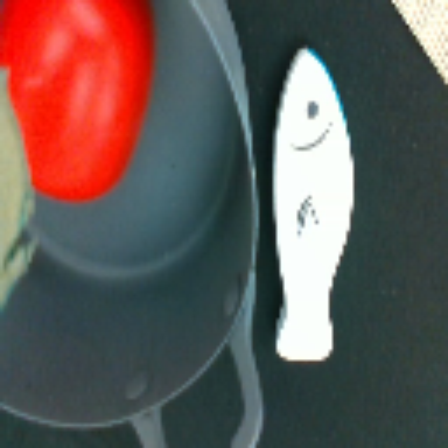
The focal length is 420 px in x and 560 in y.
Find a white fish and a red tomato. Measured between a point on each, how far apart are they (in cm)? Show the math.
White fish: pixel (313, 162), depth ≈ 16.1 cm
Red tomato: pixel (82, 71), depth ≈ 14.9 cm
Difference across the image ≈ 8.6 cm
Depth difference = 16.1 - 14.9 = 1.2 cm
Total distance = √(difference across the image² + depth difference²) = √(8.6² + 1.2²) = 8.7 cm
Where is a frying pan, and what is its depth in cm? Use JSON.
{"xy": [127, 299], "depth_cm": 18.6}
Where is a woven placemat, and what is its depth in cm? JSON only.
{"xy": [428, 19], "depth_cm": 15.7}
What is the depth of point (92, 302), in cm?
18.5
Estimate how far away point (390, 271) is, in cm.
19.3
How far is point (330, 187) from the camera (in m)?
0.164
